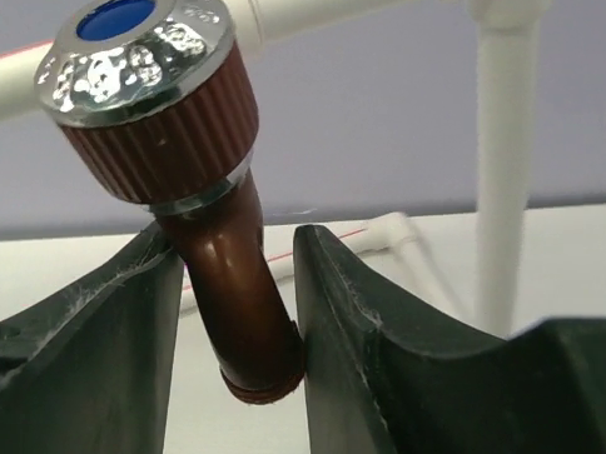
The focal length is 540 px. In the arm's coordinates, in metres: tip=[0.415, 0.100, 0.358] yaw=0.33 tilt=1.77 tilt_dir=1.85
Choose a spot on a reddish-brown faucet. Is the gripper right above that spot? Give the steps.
Reddish-brown faucet: pixel (144, 89)
Spot straight below the gripper: (239, 237)
Gap right in the image ≈ -0.001 m
Gap up in the image ≈ -0.029 m, ignoring height (the point only appears above the landing spot because of the viewpoint)
Image right, in the arm's axes = (cos(yaw), sin(yaw)) = (cos(0.33), sin(0.33)) = (0.946, 0.324)
Image up, in the arm's axes = (-sin(yaw), cos(yaw)) = (-0.324, 0.946)
Move = gap right × image right + gap up × image up = -0.001 × (0.946, 0.324) + (-0.029) × (-0.324, 0.946) = (0.008, -0.028) m
New position = tip + move = (0.415, 0.100) + (0.008, -0.028) = (0.423, 0.072) m
Distance to move = √(0.008² + (-0.028)²) = 0.029 m
Lined up (within 0.02 m)? 0.029 ≥ 0.02, so no
